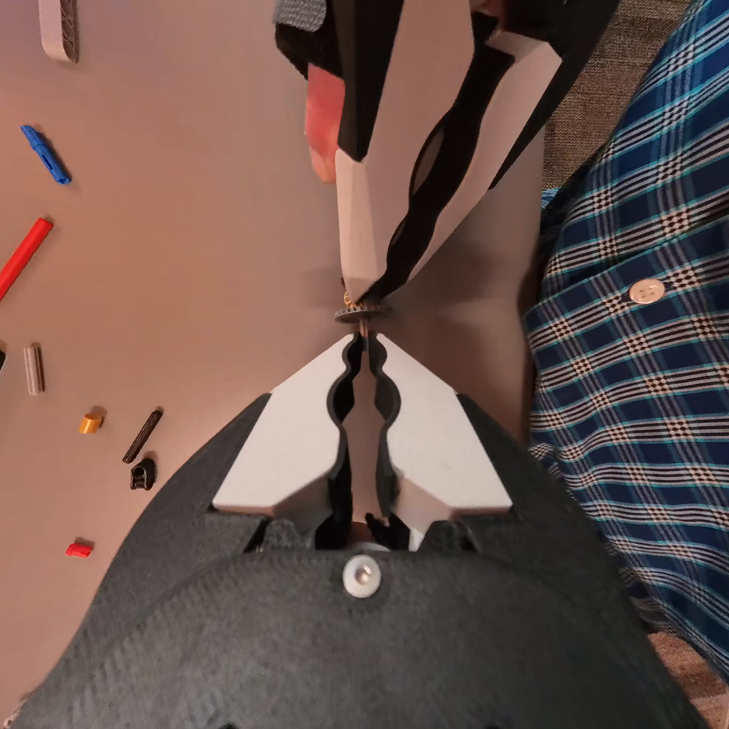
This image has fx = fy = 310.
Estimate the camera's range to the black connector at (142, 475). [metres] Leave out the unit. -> 0.156
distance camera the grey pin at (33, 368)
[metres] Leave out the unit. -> 0.147
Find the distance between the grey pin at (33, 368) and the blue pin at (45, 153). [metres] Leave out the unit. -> 0.097
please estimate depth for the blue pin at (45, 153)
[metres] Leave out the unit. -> 0.133
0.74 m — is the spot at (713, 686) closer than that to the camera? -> no
